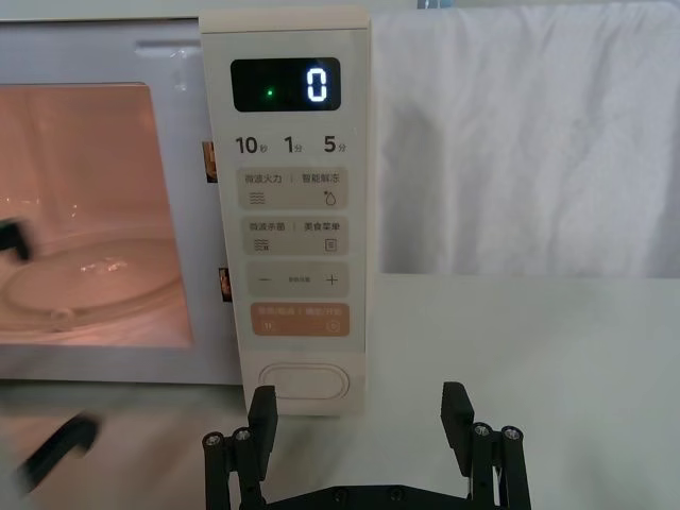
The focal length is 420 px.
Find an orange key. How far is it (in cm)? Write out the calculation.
Position in the image: (300, 318)
Opposite edges: (252, 319), (349, 319)
Size in pixels = 349 - 252 = 97 px
Actual size ~ 5.8 cm
Distance from the camera = focal length * actual size / size in pixels = 420 * 5.8 / 97 = 25.1 cm
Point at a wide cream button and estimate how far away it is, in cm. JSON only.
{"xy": [304, 381], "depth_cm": 26.7}
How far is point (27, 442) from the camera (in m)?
0.274
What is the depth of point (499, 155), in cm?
53.4
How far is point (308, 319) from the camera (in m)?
0.248
